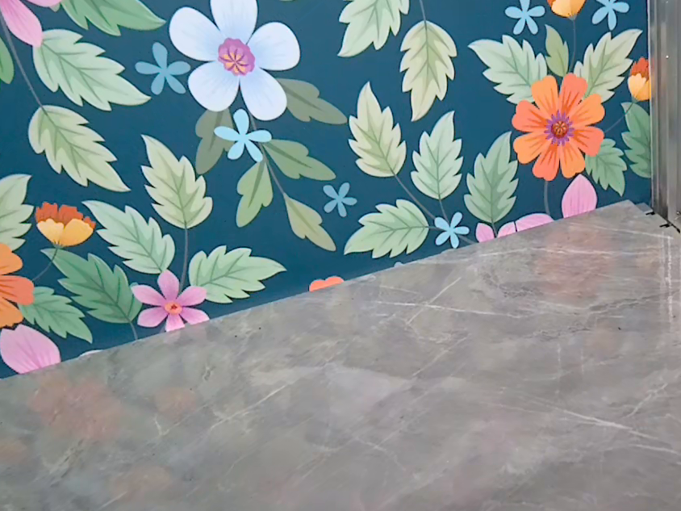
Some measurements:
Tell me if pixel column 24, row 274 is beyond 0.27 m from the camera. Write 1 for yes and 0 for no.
1
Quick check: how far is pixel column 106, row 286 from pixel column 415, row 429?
roughly 0.321 m
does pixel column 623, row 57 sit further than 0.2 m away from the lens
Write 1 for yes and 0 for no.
1
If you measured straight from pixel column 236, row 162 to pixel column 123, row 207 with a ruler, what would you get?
roughly 0.095 m
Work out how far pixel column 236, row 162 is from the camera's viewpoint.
roughly 0.489 m
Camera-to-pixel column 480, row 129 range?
roughly 0.474 m
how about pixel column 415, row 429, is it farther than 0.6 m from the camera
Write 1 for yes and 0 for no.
0
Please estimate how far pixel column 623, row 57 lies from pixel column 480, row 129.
roughly 0.140 m
